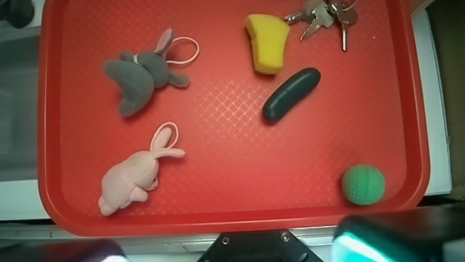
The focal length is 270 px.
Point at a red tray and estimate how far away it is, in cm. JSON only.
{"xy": [234, 197], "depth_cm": 27.7}
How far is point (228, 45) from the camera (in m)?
0.286
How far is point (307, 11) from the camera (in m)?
0.282
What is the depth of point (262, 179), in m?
0.279
